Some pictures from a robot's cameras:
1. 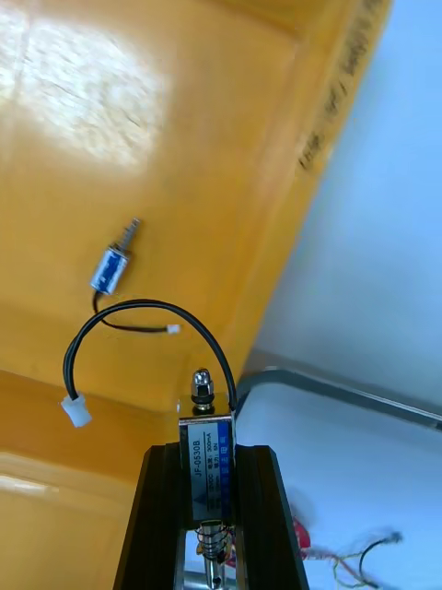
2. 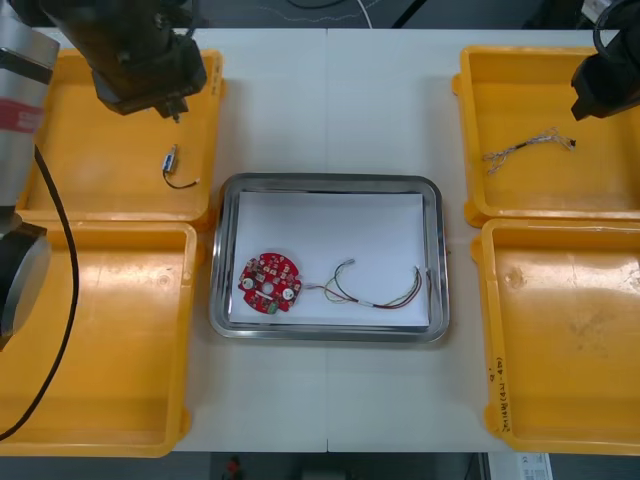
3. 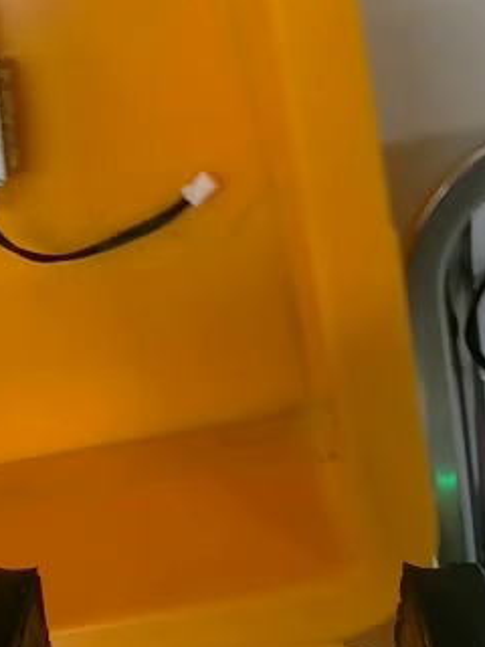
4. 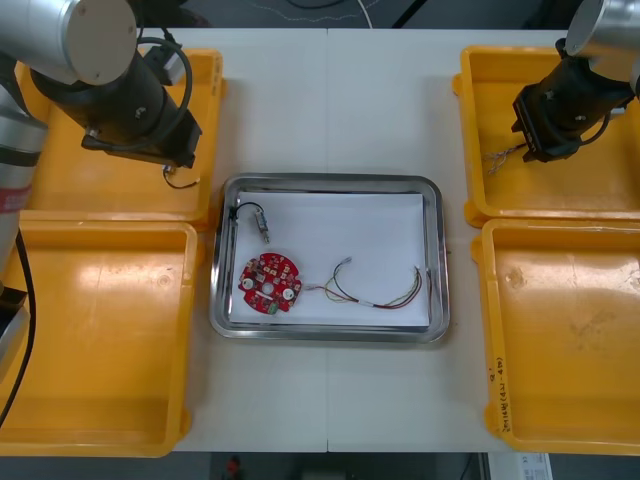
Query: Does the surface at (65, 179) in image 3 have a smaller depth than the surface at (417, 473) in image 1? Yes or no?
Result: yes
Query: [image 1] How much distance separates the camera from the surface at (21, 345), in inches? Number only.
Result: 10.2
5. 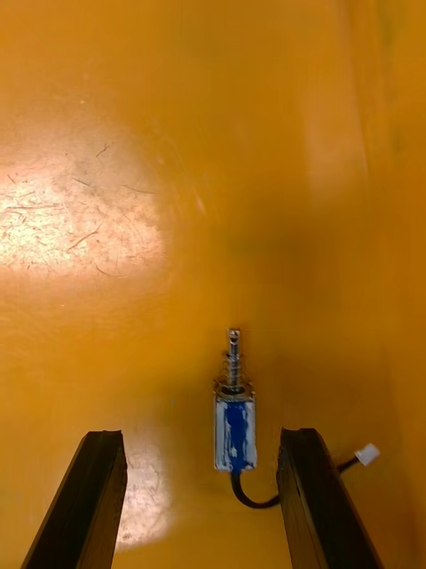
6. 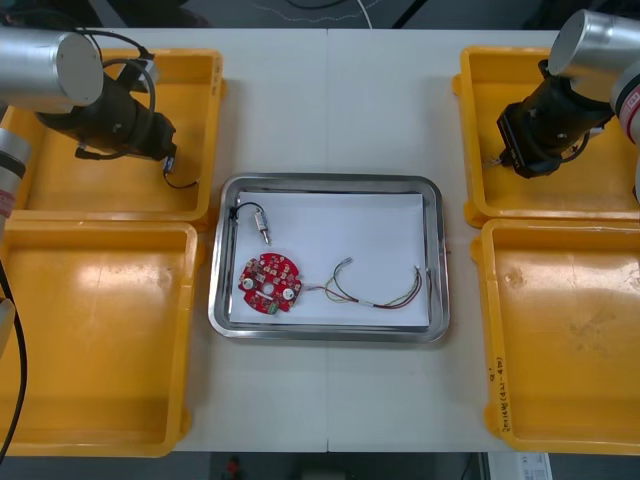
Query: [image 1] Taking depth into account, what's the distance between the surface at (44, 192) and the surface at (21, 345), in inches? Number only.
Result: 4.4
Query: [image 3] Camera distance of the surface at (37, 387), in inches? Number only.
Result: 9.3
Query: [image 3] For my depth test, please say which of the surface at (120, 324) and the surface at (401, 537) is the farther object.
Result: surface at (120, 324)
